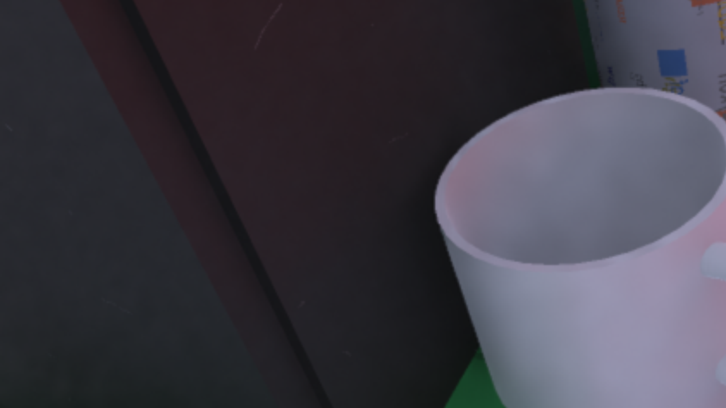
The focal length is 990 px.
need distance point (549,212) to the mug at (640,310)
Measure in centimetres. Number only. 8.8
what is distance between point (534,247) and point (621,369)
Measure in centimetres. Number only. 8.3
What distance separates the mug at (640,310) from the camera? Measure in centimetres. Number only. 27.5
depth of point (298,377)
Measure in centimetres. Number only. 28.0
